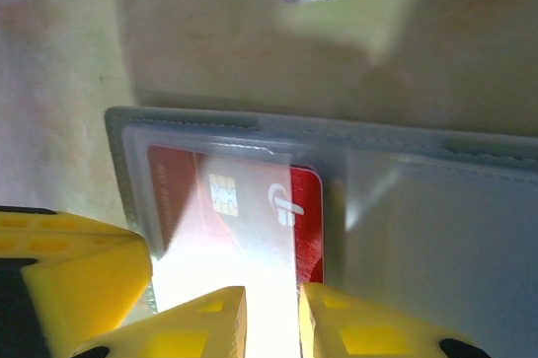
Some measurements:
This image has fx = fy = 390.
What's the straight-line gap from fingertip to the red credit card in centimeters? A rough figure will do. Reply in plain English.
The red credit card is 3 cm away.
